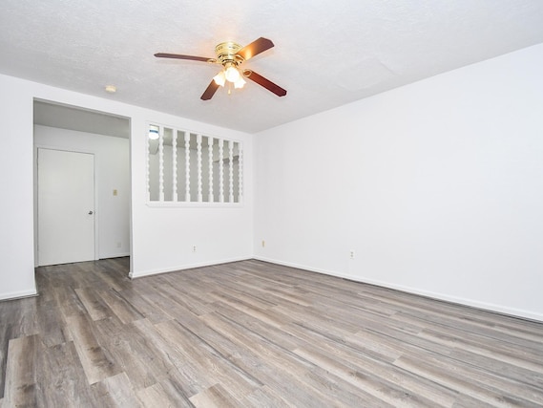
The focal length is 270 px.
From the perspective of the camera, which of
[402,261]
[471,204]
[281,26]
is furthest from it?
[402,261]

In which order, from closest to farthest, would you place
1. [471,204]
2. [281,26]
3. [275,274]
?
[281,26]
[471,204]
[275,274]

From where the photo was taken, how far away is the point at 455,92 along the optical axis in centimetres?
286

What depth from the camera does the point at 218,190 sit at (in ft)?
21.3

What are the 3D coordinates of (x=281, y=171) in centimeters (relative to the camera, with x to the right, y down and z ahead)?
(21, -60, 498)

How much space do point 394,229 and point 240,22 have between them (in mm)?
2830

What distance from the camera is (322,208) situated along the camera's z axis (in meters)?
4.29

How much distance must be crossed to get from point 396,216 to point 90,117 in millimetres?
4995

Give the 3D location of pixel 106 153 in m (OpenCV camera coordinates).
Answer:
(-3.41, -1.05, 5.73)

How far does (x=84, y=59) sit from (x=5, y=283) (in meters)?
2.67

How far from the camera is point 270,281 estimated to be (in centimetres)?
385

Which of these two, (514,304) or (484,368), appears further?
(514,304)

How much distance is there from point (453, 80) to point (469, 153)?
2.71 feet

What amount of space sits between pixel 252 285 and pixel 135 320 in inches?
59.0

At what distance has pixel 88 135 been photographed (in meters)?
5.52

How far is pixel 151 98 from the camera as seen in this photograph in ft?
12.5

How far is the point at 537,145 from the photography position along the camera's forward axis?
2.40 meters

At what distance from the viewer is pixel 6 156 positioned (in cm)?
322

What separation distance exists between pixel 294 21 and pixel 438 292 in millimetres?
3121

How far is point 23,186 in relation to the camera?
3.31 m

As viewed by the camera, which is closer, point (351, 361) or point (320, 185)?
point (351, 361)

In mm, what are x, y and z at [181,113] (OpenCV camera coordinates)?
(-1442, -1470, 4420)

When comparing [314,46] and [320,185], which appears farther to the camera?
[320,185]
